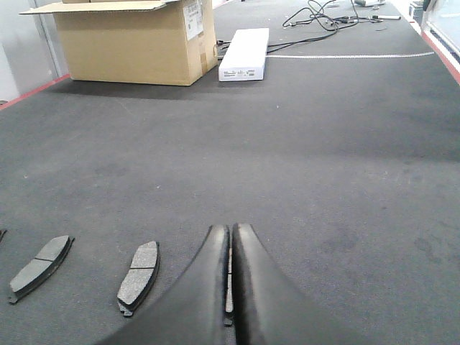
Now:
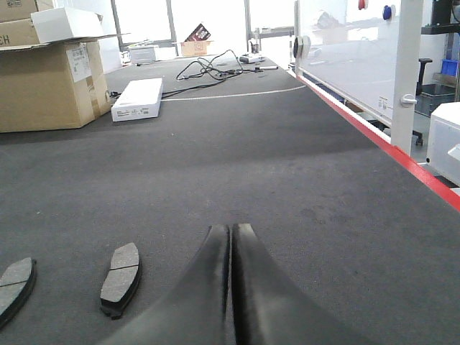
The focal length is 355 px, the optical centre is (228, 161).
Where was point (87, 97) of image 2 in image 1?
[197, 54]
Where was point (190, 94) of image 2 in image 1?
[297, 50]
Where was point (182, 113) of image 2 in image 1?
[288, 78]
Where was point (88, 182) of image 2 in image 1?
[198, 158]
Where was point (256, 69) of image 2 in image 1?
[374, 18]
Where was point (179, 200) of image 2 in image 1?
[284, 198]
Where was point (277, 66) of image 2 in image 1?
[400, 16]
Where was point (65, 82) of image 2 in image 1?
[179, 40]
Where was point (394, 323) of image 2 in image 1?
out of view
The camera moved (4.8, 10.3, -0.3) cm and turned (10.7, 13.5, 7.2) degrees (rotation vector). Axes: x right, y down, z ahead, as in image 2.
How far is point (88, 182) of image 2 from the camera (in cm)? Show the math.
Match in image 1: (198, 158)
Lens distortion: small
Corrected for the turn = (198, 158) rotated by (-10.7, -13.5, -7.2) degrees = (113, 236)
Shift in y = 236 - 182 = 54 px
Pixels from centre = 236 - 161 = 75 px
Depth = (focal length × move down - pixels from centre × move ahead) / shift = (355 × 10.3 - 75 × (-0.3)) / 54 = (3656.5 - (-22.5)) / 54 = 3679 / 54 = 68.1 cm
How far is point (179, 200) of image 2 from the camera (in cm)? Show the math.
Match in image 1: (284, 198)
Lens distortion: small
Corrected for the turn = (284, 198) rotated by (-10.7, -13.5, -7.2) degrees = (209, 264)
Shift in y = 264 - 200 = 64 px
Pixels from centre = 264 - 161 = 103 px
Depth = (focal length × move down - pixels from centre × move ahead) / shift = (355 × 10.3 - 103 × (-0.3)) / 64 = (3656.5 - (-30.9)) / 64 = 3687.4 / 64 = 57.6 cm
